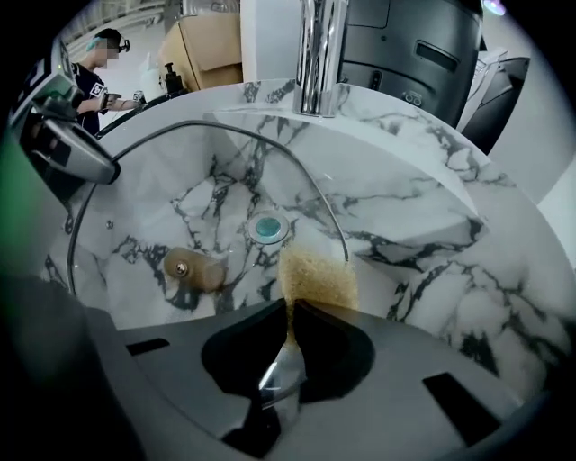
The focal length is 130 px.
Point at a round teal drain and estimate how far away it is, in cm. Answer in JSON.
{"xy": [268, 226], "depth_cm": 19.4}
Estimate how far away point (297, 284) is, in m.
0.114
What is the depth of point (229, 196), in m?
0.229
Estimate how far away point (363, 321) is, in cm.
6.1
